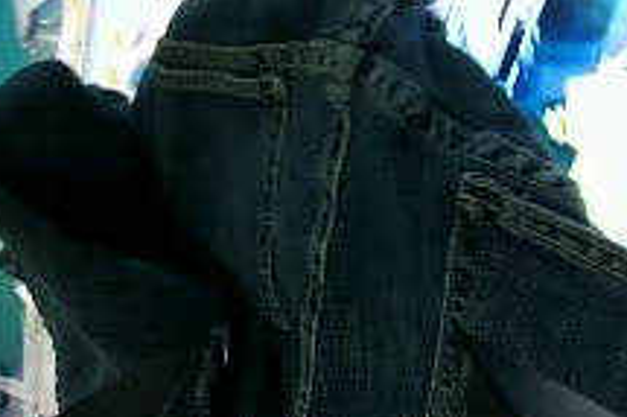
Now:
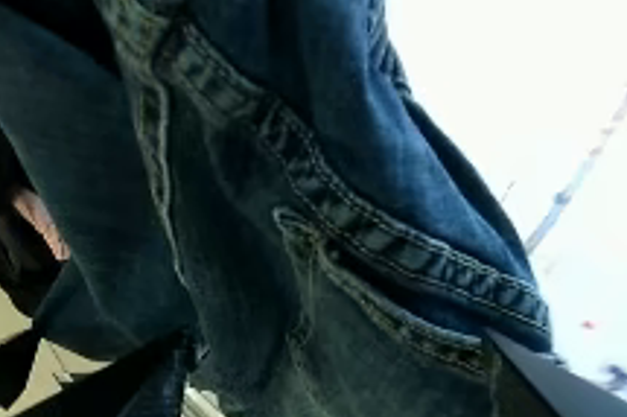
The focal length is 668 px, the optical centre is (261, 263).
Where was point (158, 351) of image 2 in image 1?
on the gripper
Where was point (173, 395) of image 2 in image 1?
on the gripper
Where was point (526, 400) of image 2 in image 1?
on the gripper
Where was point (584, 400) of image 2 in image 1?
on the gripper
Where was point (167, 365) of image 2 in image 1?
on the gripper
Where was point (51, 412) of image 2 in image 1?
on the gripper
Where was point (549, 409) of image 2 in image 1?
on the gripper
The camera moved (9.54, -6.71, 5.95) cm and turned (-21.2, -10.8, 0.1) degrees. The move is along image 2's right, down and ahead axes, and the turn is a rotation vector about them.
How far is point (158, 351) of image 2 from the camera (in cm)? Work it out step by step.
Match in image 1: it moves with the camera, so can't triangulate
Estimated depth ≈ 14.9 cm
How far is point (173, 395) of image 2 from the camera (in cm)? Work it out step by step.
Match in image 1: it moves with the camera, so can't triangulate
Estimated depth ≈ 15.3 cm
